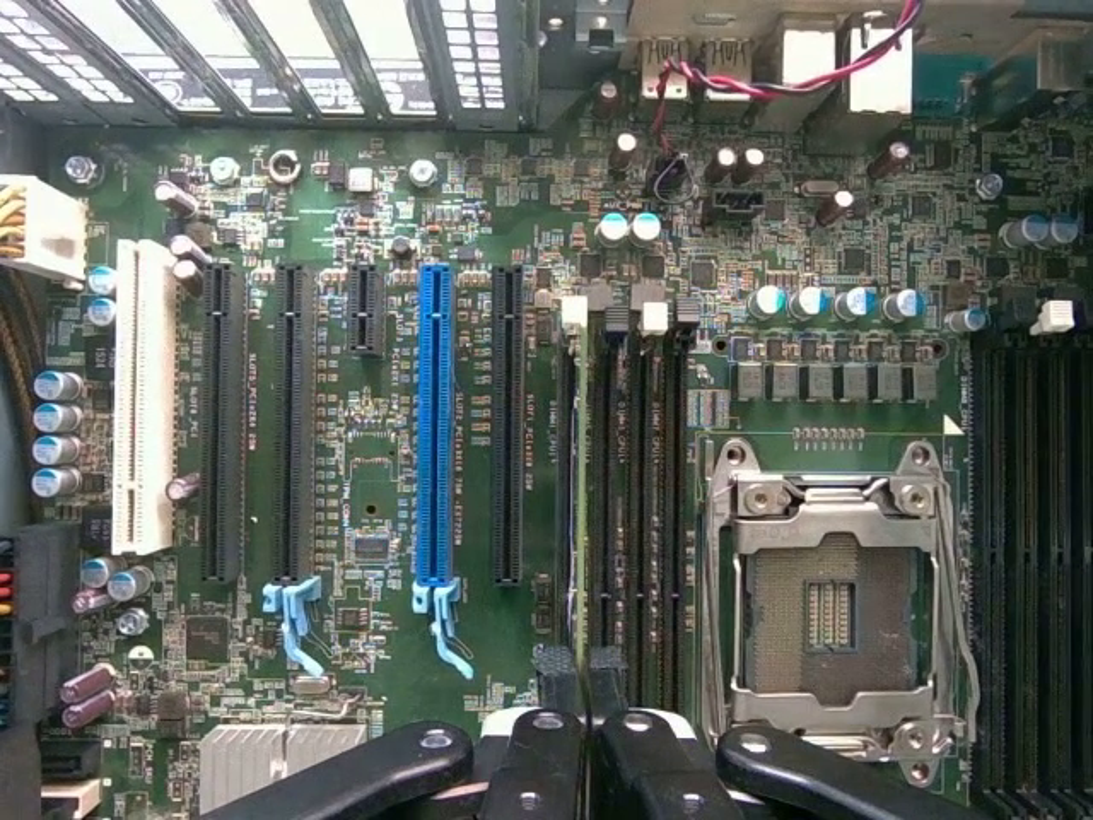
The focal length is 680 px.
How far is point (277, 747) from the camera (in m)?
0.19
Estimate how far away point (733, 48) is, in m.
0.18
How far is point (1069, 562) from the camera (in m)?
0.20
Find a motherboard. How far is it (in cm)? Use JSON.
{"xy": [376, 238], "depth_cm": 20.0}
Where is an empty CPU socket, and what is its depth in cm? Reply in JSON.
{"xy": [832, 588], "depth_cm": 19.9}
